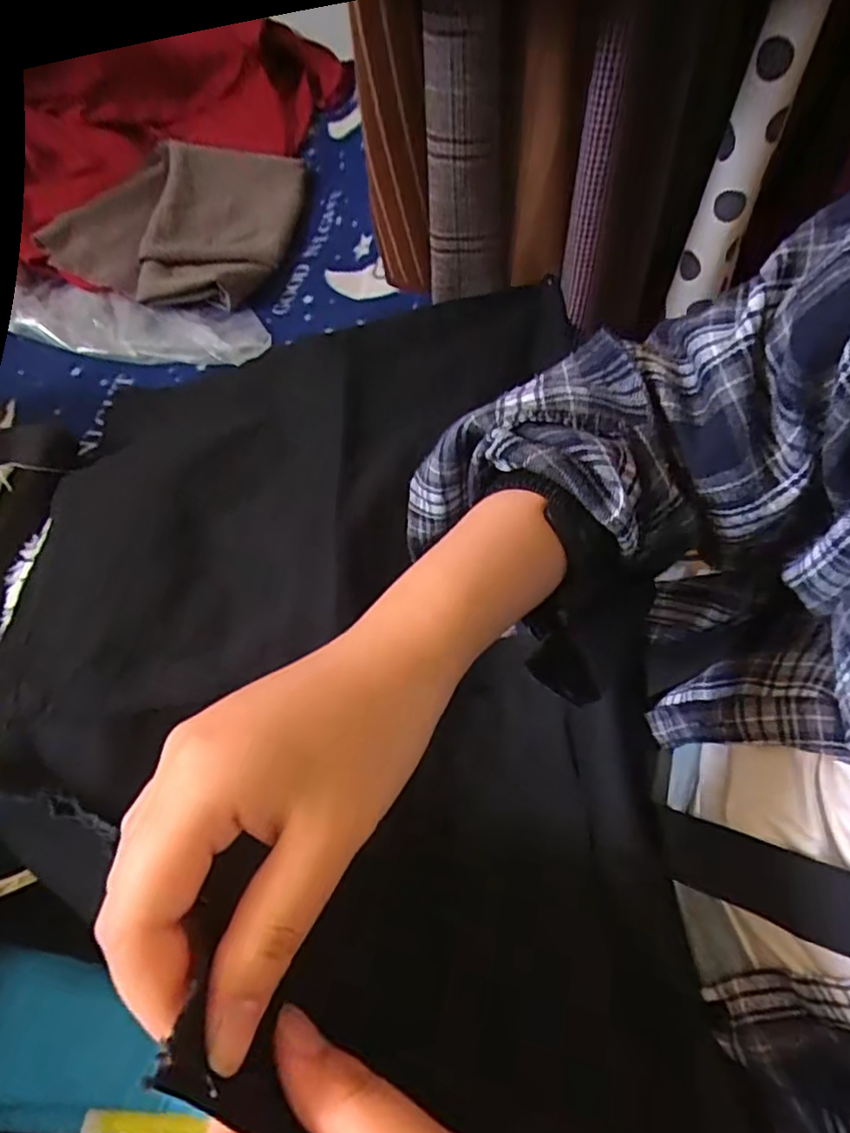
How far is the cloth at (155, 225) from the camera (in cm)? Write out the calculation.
Opposite edges: (36, 232), (281, 264)
True size ≈ 29.1 cm
Apparent size = √((281 - 36)² + (264 - 232)²) = 247 px
Focal length ≈ 620 px
Depth = focal length × true size / apparent size = 620 × 29.1 / 247 = 73.0 cm
